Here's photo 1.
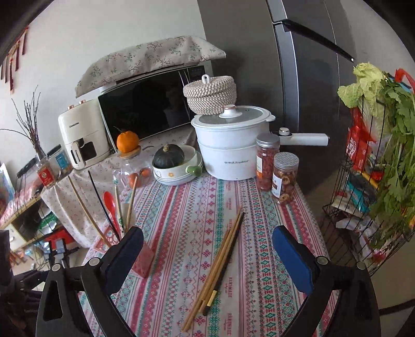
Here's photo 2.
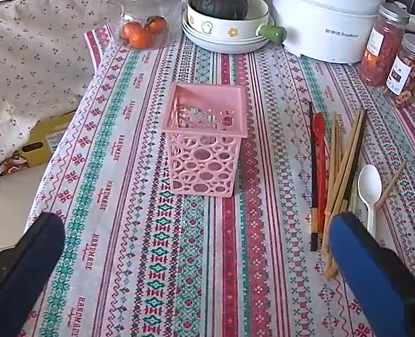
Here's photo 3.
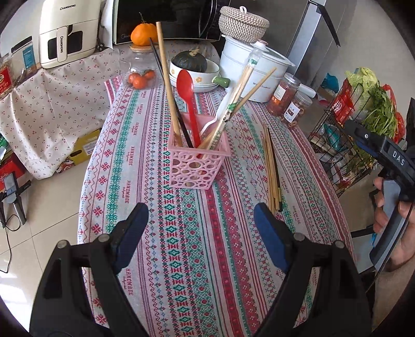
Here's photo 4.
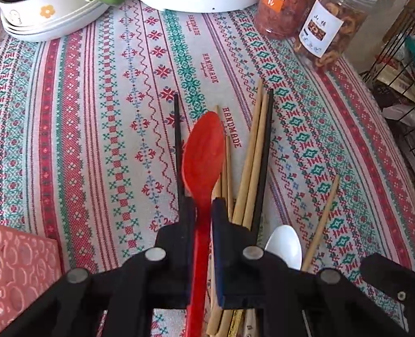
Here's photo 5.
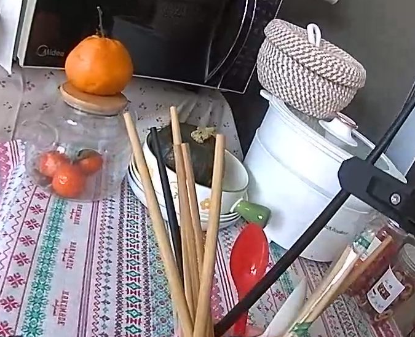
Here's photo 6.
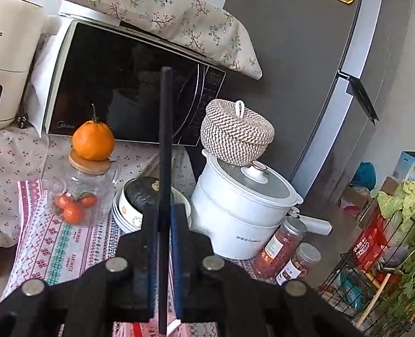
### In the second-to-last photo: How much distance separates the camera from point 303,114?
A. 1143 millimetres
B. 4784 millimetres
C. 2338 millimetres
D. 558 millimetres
D.

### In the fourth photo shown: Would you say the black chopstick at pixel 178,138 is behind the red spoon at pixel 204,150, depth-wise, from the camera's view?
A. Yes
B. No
A.

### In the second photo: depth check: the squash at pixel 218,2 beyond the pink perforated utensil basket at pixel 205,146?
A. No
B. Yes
B.

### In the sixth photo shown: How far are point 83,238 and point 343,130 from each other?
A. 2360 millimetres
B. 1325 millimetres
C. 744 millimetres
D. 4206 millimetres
C.

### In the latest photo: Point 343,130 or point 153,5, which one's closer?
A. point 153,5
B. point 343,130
A.

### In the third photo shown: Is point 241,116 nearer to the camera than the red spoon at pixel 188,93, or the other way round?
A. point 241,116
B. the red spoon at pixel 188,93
B.

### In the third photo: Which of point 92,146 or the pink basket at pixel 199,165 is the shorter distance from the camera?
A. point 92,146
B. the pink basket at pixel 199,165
B.

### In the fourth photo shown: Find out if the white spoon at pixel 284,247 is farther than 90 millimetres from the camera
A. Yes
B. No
A.

